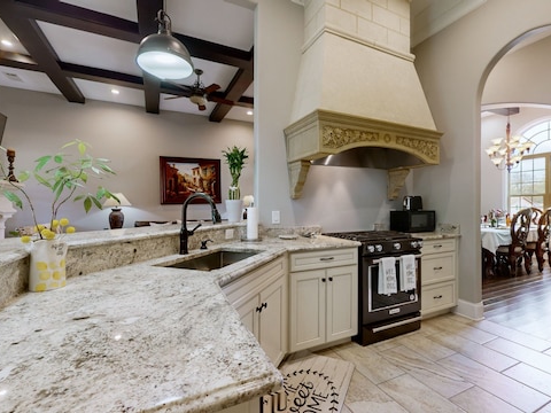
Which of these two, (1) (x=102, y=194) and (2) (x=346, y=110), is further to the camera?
(2) (x=346, y=110)

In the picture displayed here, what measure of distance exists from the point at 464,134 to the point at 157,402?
3581 millimetres

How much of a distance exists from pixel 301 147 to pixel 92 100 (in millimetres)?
4972

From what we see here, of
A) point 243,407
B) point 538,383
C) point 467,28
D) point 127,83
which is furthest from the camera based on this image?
point 127,83

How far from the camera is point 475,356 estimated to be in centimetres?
214

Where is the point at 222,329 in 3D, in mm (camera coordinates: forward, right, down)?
(760, -148, 350)

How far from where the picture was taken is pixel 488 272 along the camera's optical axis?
446cm

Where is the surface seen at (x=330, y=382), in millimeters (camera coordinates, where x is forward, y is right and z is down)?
(1892, 399, 1265)

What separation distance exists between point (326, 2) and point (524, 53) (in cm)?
312

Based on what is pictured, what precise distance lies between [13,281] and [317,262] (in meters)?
1.80

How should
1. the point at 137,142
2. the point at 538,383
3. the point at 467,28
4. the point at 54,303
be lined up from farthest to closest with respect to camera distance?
the point at 137,142 → the point at 467,28 → the point at 538,383 → the point at 54,303

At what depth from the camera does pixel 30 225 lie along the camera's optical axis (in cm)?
506

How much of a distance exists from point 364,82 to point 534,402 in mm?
2794

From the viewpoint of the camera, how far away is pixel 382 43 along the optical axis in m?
2.81

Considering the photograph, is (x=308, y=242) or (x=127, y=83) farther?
(x=127, y=83)

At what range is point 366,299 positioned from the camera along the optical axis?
234 cm

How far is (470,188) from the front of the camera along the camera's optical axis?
2.86 m

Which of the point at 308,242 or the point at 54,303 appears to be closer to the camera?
the point at 54,303

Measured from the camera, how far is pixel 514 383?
1.81 metres

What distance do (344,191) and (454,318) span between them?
185cm

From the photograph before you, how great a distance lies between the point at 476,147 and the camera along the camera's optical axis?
9.35 ft

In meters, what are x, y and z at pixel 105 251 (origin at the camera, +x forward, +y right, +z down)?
(1.46, -0.91, 0.24)

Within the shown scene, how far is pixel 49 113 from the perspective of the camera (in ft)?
16.6
